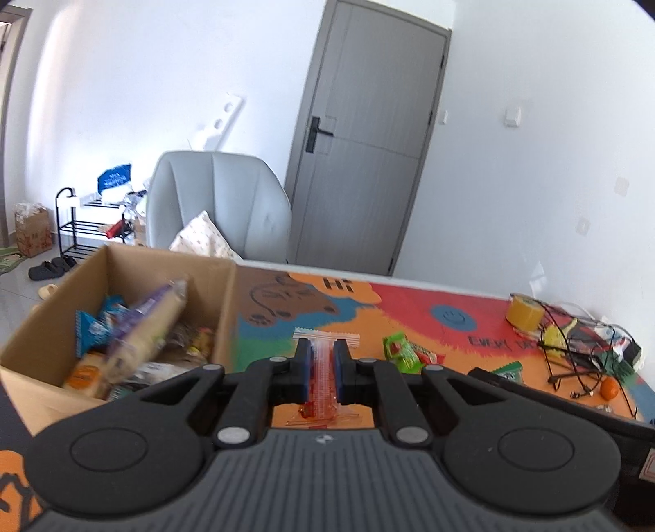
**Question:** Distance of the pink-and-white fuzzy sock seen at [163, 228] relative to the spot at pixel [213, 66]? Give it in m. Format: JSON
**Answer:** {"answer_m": null}

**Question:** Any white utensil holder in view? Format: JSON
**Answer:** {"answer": false}

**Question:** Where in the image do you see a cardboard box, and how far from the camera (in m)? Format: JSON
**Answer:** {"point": [123, 266], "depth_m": 0.276}

